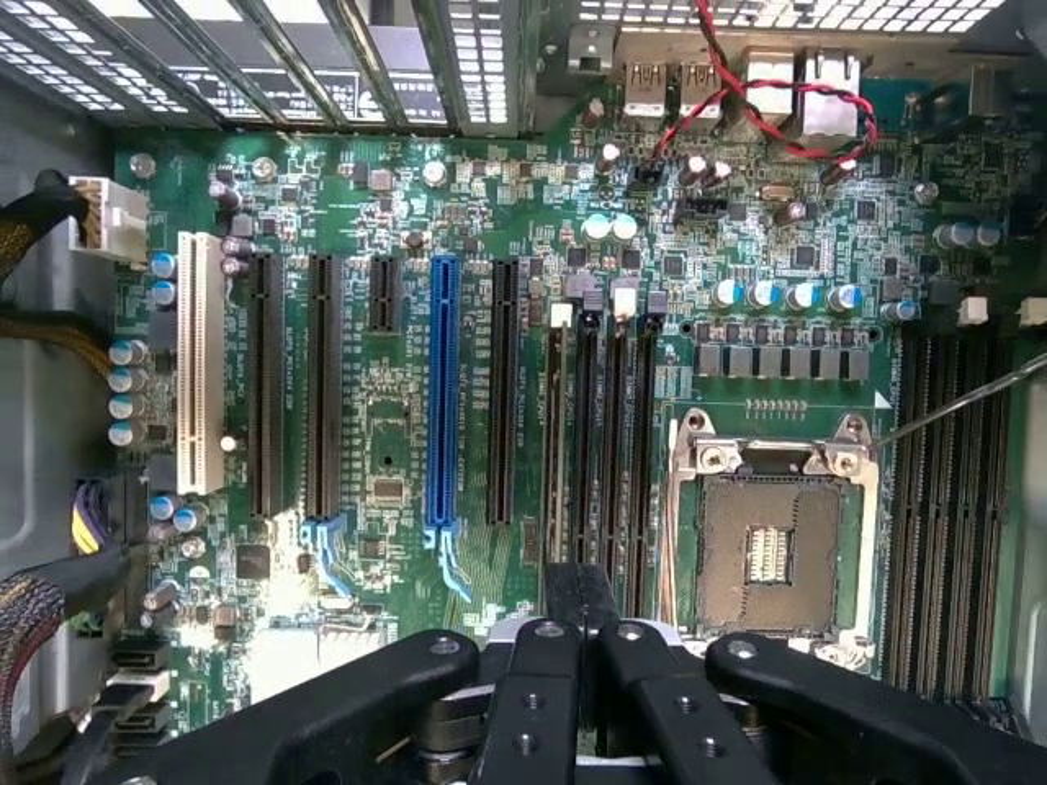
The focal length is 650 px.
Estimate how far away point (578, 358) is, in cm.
21.9
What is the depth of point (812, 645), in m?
0.228
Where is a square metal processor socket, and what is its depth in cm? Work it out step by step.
Location: (769, 548)
Edges: (702, 552), (834, 559)
Size in pixels = √((834 − 702)² + (559 − 552)²) = 132 px
True size ≈ 4.7 cm
Depth = focal length × true size / size in pixels = 650 × 4.7 / 132 = 23.1 cm
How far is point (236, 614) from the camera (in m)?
0.226
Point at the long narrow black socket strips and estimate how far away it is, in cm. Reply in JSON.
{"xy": [586, 432], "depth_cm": 22.2}
